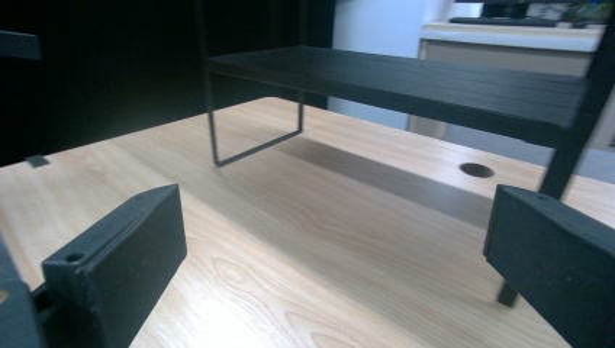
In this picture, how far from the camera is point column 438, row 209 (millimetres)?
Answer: 433 mm.
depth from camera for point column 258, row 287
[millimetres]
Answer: 303 mm.
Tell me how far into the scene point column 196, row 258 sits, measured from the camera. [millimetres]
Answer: 330 mm.
